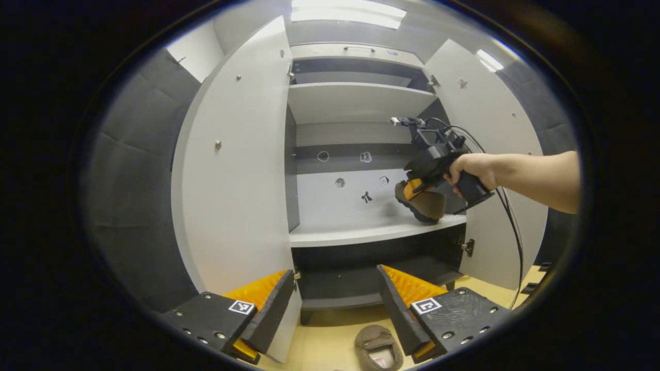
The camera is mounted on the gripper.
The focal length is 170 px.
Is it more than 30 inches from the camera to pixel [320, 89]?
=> No.
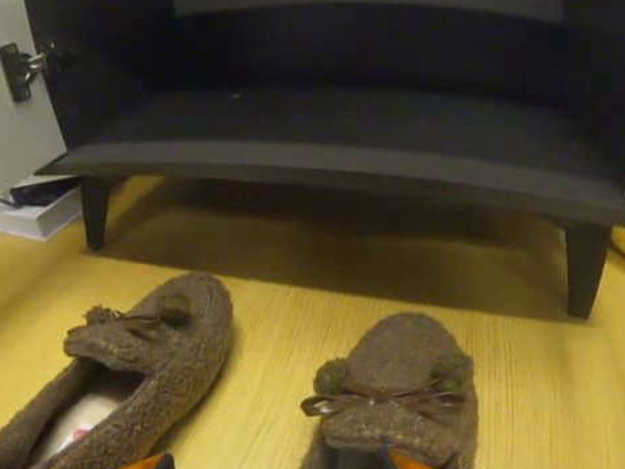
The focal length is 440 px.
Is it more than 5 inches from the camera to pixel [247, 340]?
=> Yes.
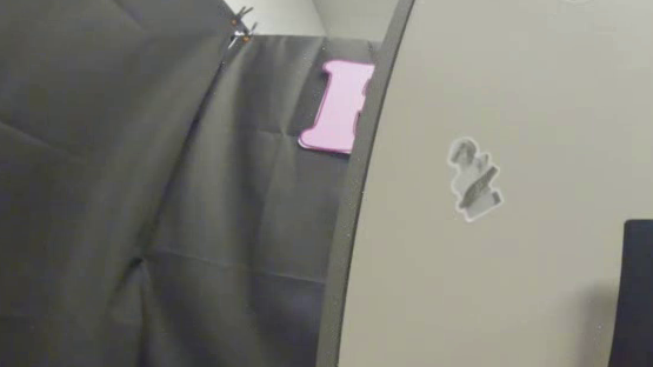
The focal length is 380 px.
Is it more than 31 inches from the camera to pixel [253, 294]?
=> Yes.
